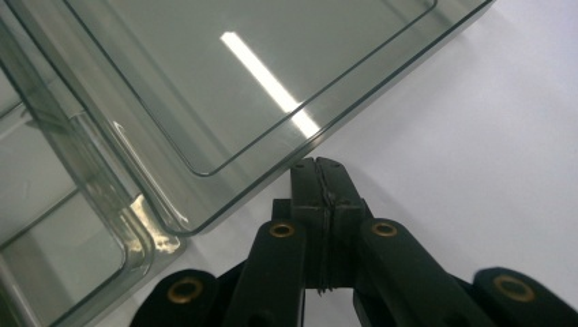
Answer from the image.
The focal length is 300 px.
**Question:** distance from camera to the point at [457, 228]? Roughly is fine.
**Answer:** Around 11 centimetres.

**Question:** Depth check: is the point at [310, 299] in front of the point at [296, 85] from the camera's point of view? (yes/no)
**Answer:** Yes.

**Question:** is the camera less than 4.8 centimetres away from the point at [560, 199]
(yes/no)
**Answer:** No.

